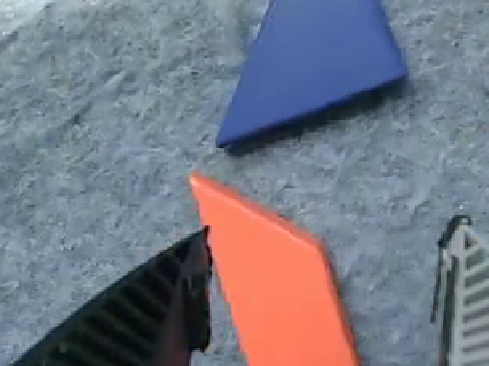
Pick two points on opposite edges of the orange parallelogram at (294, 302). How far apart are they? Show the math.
Physical size ≈ 2.5 cm
Edge pixels: (234, 322), (335, 289)
Apparent size = √((335 - 234)² + (322 - 289)²) = 106 px
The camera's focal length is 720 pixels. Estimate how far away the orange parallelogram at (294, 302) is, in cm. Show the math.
Depth = focal length × physical size / apparent size = 720 × 2.5 / 106 = 17.0 cm
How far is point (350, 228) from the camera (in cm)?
17.4
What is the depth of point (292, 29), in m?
0.161
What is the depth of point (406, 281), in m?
0.174
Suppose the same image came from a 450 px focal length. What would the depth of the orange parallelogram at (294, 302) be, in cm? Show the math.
Depth = focal length × physical size / apparent size = 450 × 2.5 / 106 = 10.6 cm
